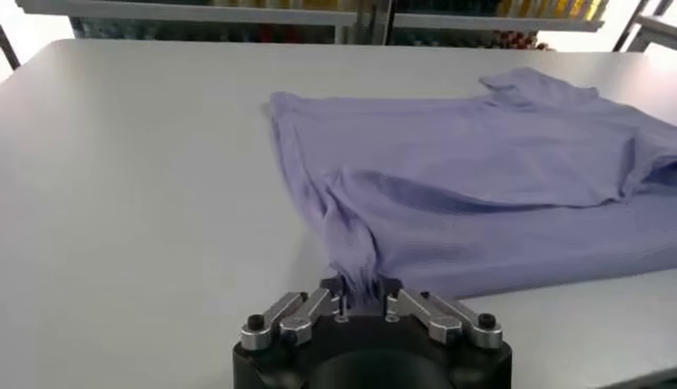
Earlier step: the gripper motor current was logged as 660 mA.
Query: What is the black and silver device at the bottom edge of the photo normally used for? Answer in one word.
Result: Gripping
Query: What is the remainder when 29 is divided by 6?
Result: The remainder is 5
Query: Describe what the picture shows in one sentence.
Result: A robotic gripper is holding the edge of a rumpled light purple piece of fabric that lies on a white table.
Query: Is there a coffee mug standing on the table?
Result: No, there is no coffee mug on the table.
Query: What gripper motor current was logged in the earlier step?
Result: The gripper motor current was logged as 660 mA.
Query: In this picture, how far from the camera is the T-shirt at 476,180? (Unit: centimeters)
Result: about 34.6 centimetres
